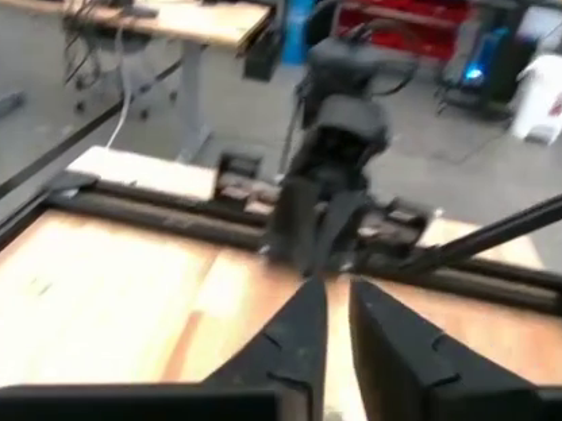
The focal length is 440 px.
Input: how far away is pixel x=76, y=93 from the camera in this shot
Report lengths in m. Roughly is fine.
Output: Maybe 3.02 metres.
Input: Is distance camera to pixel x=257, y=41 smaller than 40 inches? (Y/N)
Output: N.
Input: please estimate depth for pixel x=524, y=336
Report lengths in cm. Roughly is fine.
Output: It's about 53 centimetres away.
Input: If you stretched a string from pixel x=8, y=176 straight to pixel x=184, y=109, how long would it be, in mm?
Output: It's about 912 millimetres.
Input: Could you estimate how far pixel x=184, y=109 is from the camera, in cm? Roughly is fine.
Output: I'd say 241 centimetres.
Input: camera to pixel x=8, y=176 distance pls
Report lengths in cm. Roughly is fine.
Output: Estimated at 216 centimetres.
